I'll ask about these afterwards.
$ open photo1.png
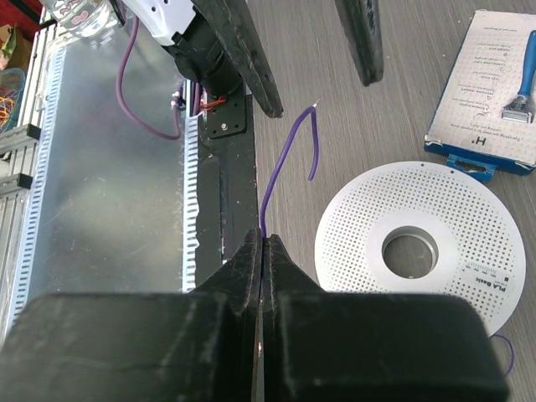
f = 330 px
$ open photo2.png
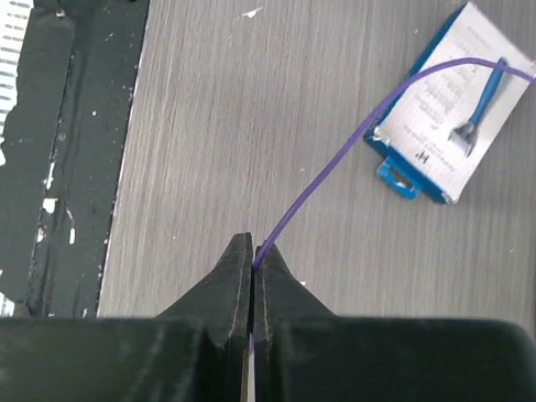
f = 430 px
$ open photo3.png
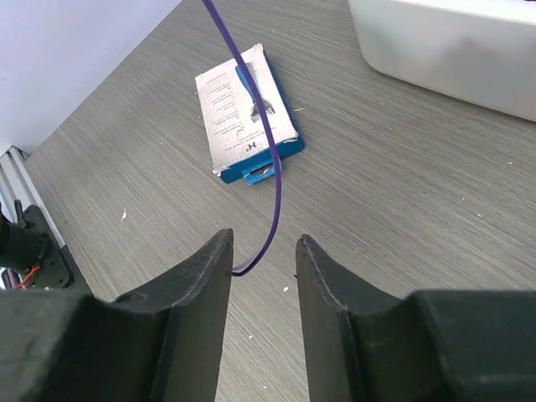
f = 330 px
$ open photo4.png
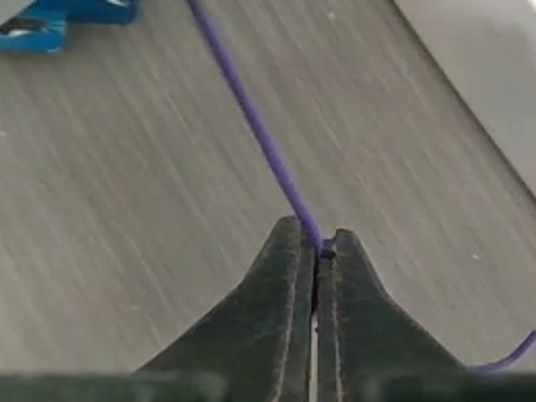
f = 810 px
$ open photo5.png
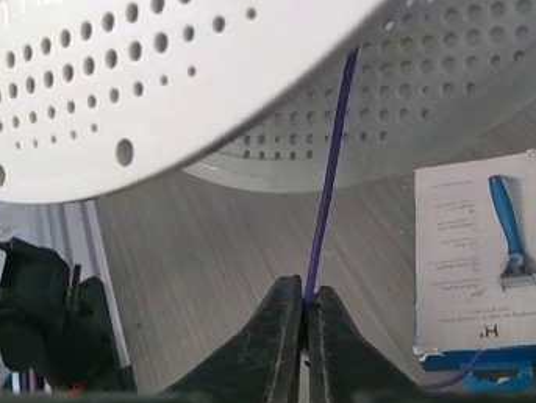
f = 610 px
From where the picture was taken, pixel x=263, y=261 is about 60.9 centimetres away.
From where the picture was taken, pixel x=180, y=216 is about 70.1 centimetres away.
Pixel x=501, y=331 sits 43.1 centimetres from the camera.
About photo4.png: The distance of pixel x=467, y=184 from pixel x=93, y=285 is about 20.1 centimetres.
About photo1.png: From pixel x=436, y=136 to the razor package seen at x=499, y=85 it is 9.1 centimetres.
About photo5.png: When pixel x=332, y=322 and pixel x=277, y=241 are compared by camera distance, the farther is pixel x=277, y=241.
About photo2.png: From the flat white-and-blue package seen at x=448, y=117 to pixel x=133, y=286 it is 35.5 centimetres.
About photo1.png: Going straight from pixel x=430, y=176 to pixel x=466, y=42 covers 19.6 centimetres.
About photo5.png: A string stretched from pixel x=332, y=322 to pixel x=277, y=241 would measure 50.5 centimetres.
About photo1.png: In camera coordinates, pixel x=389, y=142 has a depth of 44.1 centimetres.
